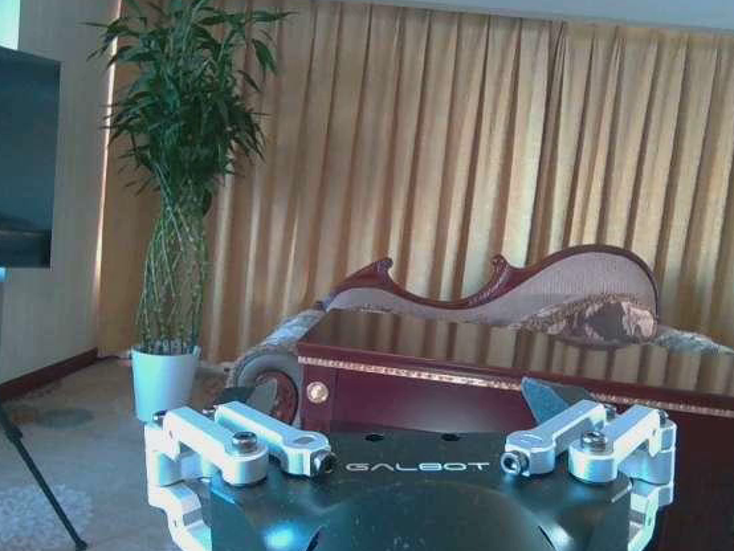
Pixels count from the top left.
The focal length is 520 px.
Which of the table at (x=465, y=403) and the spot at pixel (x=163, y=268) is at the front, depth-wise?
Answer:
The table at (x=465, y=403)
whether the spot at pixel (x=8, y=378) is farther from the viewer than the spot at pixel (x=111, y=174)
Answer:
No
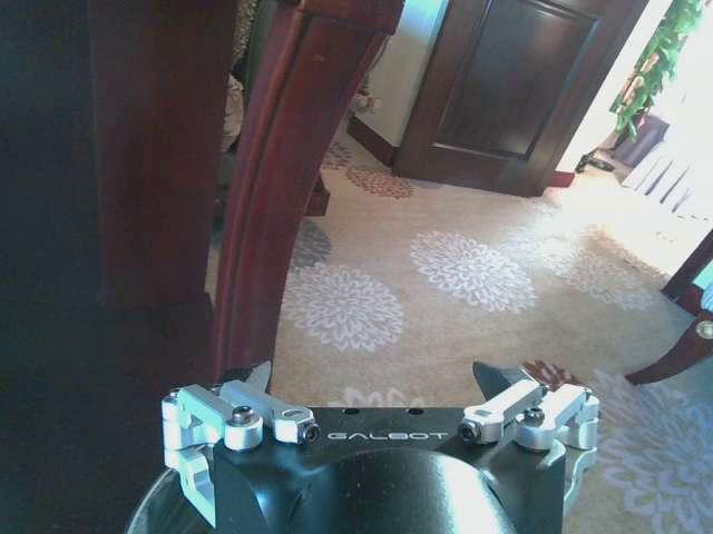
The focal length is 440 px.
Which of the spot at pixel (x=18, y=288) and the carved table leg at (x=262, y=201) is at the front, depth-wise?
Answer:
The carved table leg at (x=262, y=201)
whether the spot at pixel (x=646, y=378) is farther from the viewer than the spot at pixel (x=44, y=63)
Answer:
Yes
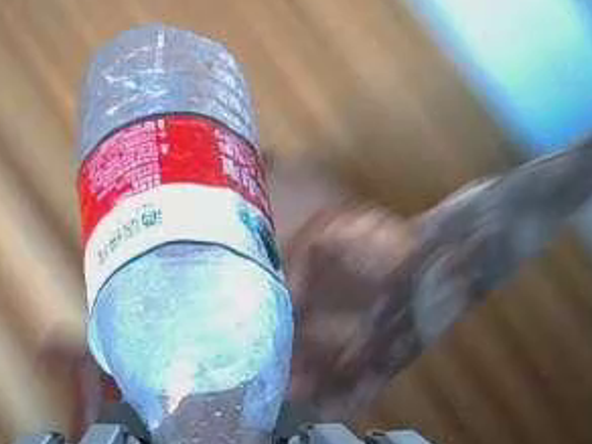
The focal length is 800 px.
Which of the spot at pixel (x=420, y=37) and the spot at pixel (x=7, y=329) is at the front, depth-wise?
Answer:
The spot at pixel (x=7, y=329)
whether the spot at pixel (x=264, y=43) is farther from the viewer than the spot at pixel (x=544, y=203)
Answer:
Yes
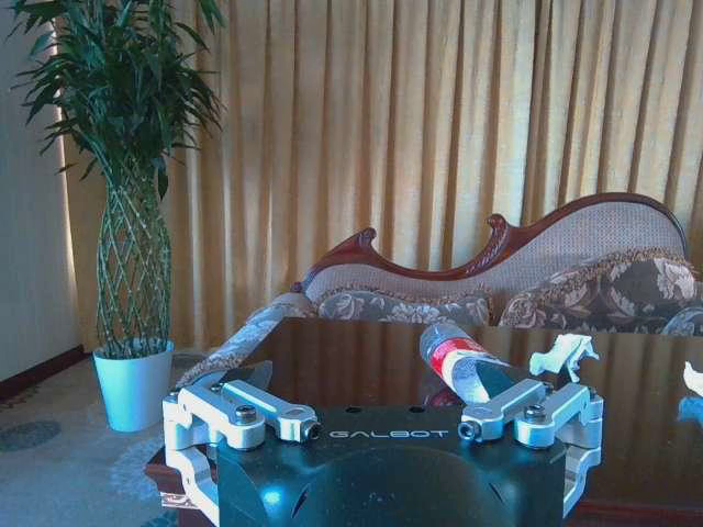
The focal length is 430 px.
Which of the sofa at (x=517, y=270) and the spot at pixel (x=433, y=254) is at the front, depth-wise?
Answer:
The sofa at (x=517, y=270)
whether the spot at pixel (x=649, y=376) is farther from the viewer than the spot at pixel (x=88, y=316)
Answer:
No
